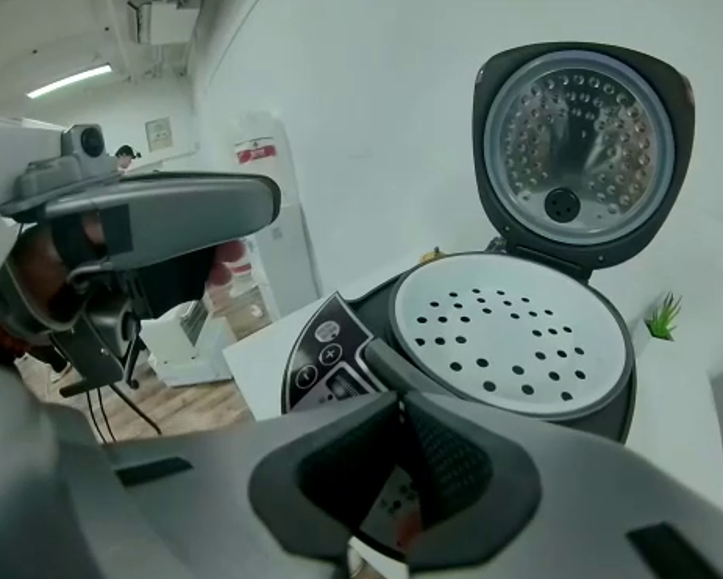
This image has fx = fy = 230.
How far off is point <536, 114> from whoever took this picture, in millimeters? 188 millimeters from the camera.
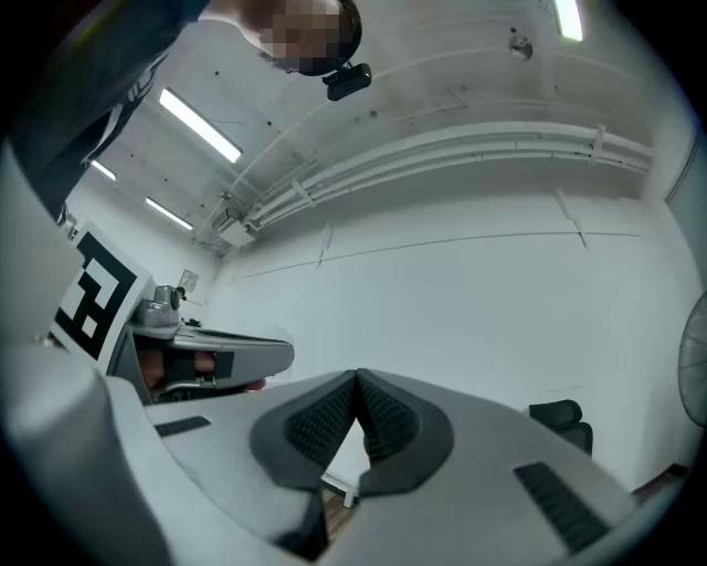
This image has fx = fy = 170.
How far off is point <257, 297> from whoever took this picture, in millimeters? 2400 millimeters from the camera.
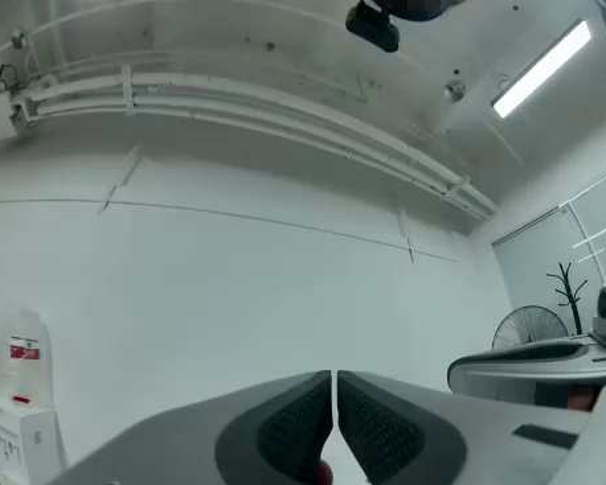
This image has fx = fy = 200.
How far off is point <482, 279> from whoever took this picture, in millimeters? 1949 millimeters from the camera.
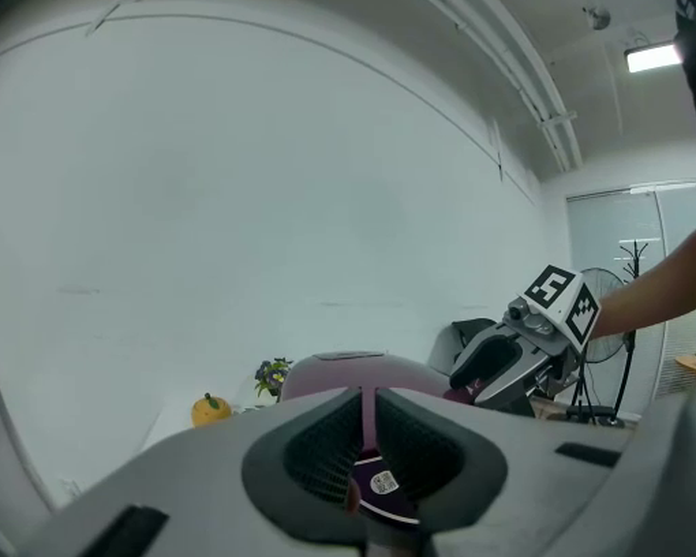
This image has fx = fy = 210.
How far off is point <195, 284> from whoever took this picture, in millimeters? 487 millimeters from the camera.
